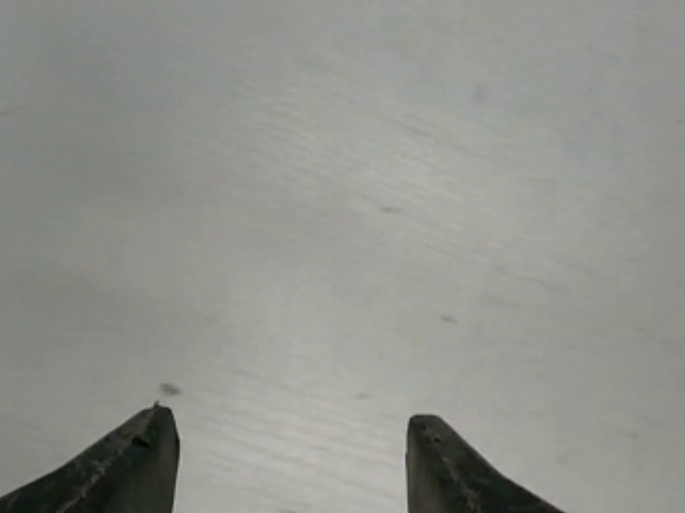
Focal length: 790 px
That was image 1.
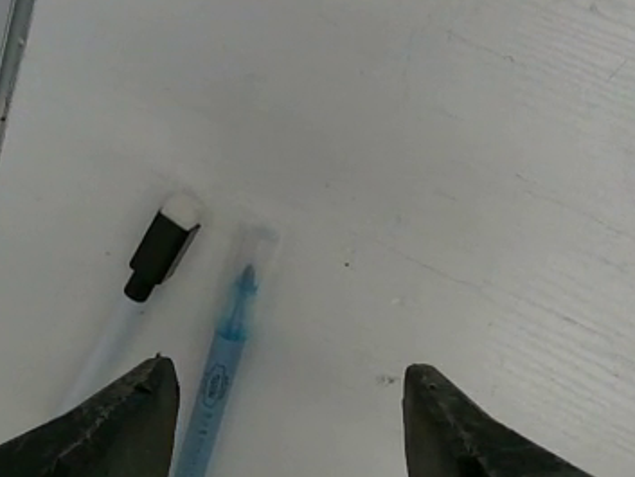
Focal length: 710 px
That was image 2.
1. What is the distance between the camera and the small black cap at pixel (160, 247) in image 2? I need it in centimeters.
23.2 cm
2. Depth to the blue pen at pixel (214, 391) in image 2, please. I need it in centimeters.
24.4 cm
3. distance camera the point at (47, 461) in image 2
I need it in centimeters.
8.8 cm
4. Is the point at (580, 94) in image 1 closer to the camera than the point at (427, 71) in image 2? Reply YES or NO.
NO
